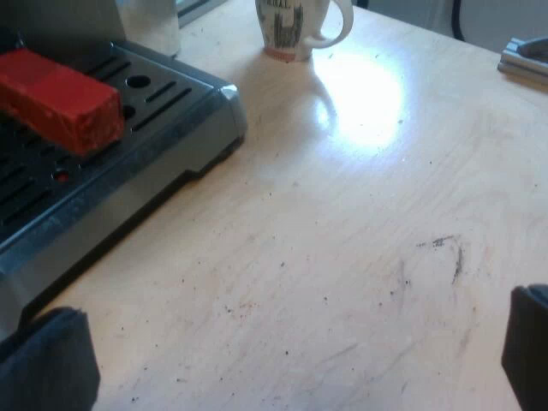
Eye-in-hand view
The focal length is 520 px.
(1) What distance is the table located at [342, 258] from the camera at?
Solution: 381mm
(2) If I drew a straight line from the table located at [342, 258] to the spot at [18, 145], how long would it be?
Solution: 241mm
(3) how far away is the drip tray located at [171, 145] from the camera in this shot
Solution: 378mm
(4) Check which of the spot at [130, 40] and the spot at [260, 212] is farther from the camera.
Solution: The spot at [130, 40]
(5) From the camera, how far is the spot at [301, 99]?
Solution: 511mm
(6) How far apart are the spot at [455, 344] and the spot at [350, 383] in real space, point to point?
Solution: 76mm
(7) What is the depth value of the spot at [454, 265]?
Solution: 382mm
